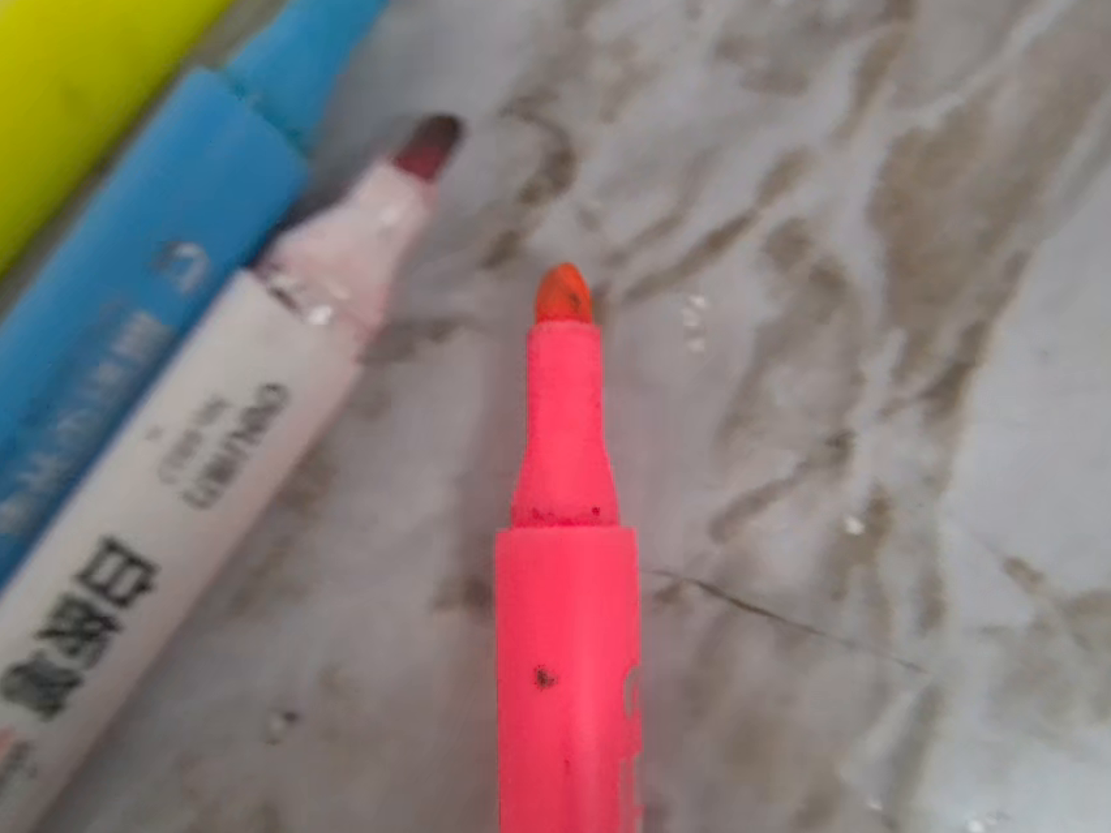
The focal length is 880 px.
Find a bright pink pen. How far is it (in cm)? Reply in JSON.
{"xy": [569, 597], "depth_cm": 8.5}
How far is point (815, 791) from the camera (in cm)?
9.6
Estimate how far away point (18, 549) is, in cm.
8.8
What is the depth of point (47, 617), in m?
0.084
